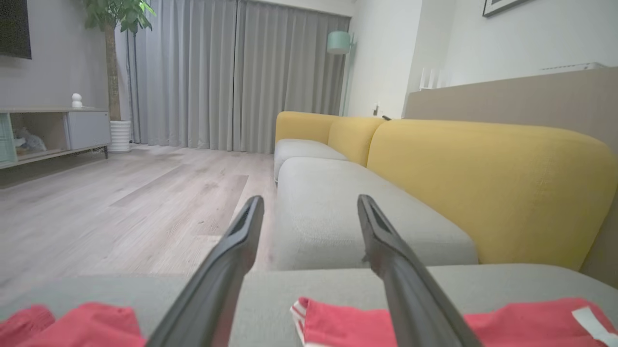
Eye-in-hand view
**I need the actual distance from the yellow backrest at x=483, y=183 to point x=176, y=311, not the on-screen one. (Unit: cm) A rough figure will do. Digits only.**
88

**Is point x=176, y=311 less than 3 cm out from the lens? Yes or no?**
no

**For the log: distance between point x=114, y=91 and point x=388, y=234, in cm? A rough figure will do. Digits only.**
341

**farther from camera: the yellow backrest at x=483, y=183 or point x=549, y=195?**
yellow backrest at x=483, y=183

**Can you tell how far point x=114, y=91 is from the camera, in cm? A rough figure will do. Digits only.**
251

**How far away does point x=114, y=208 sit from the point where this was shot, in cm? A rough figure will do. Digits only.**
133

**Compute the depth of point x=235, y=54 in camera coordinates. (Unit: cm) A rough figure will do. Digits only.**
320

